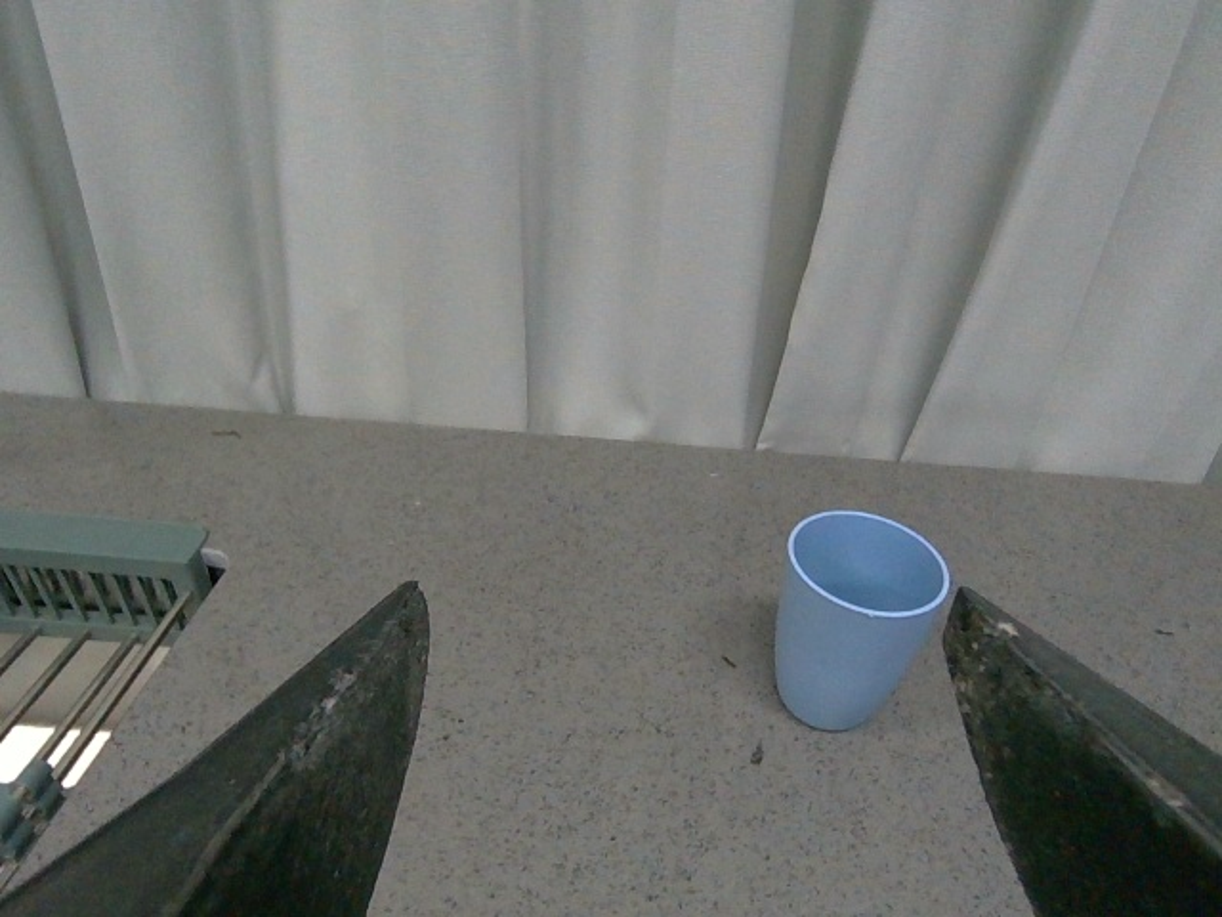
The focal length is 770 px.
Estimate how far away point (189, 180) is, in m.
0.56
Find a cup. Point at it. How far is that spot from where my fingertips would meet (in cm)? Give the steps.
Where the fingertips would meet: at (676, 630), depth ≈ 10.2 cm
Cup: at (867, 583), depth ≈ 42.5 cm
Forward = object depth − fingertip depth = 42.5 − 10.2 = 32.3 cm
Right of the fingertips ≈ 13.5 cm
Down from the fingertips ≈ 4.2 cm
Total distance = √(forward² + right² + down²) = √(32.3² + 13.5² + 4.2²) = 35.3 cm
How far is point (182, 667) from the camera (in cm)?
43.2
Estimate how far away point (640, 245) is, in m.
0.58
